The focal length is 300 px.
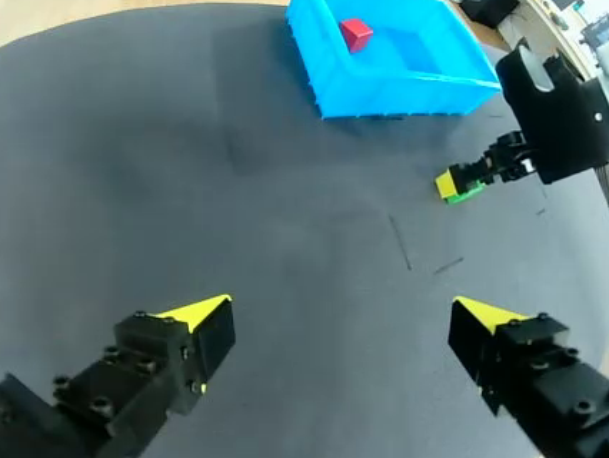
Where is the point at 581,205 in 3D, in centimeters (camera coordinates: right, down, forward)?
(52.6, -2.5, 39.5)

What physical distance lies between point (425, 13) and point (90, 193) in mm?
446

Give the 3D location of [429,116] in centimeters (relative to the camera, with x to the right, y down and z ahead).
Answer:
(14.4, -12.9, 31.0)

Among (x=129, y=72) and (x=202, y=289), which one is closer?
(x=202, y=289)

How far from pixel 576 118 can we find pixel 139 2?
174.4 centimetres

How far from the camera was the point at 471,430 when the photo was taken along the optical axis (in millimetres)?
218

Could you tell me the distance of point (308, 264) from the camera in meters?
0.226

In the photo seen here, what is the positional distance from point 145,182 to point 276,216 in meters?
0.106

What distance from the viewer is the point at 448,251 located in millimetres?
264

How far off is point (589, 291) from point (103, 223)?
2.163 feet

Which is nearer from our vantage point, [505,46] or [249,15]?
[249,15]

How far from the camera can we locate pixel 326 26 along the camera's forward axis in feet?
0.686

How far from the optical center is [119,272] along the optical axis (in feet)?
0.603

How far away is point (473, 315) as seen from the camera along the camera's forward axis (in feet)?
0.286

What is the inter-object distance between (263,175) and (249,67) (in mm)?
116

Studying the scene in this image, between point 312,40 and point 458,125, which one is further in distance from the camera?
point 458,125

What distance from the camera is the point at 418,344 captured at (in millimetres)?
231

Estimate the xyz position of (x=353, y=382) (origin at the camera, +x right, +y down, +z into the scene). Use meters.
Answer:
(0.034, 0.120, 0.209)

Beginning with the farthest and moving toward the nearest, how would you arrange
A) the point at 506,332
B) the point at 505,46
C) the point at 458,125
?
the point at 505,46, the point at 458,125, the point at 506,332

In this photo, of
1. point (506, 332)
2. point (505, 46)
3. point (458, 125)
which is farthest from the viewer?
point (505, 46)

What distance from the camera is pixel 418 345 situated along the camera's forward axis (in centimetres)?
23.1

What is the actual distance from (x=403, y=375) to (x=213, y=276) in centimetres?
16.9

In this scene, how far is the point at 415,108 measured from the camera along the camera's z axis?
283 millimetres
